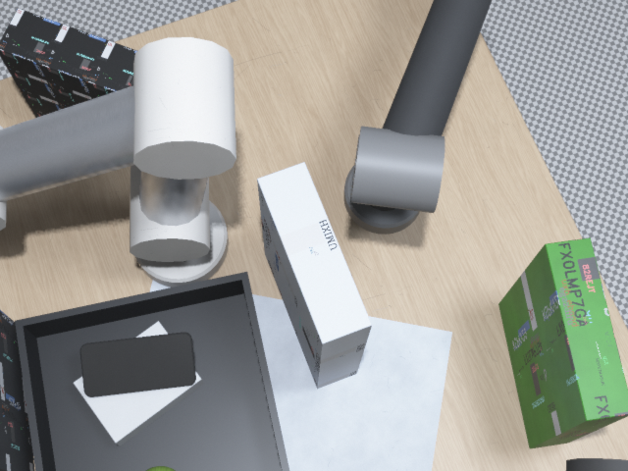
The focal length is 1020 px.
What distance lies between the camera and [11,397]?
1.244 meters

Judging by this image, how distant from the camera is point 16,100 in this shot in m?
1.462

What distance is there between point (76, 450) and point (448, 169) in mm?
633

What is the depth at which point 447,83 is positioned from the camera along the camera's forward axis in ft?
3.710

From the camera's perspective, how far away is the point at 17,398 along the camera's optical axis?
1273 mm

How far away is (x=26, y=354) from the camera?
4.181 ft

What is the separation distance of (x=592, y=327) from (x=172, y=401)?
0.533 meters

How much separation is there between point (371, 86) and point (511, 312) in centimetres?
39.4

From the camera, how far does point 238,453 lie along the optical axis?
1.312m

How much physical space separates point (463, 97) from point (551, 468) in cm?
53.2

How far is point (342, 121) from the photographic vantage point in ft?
4.792

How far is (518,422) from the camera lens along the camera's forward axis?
4.373 feet

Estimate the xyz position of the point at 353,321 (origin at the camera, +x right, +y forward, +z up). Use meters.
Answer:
(0.042, 1.072, -0.090)

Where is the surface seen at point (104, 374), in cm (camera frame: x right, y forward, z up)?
(-26.5, 128.7, -17.5)

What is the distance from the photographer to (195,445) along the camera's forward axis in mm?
1314

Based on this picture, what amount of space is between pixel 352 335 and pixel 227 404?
1.032 feet

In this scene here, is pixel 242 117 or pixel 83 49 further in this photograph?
pixel 242 117

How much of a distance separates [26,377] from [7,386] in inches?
1.36

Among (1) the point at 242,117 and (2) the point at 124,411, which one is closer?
(2) the point at 124,411

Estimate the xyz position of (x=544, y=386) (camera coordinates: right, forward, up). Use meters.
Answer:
(0.272, 1.207, -0.178)
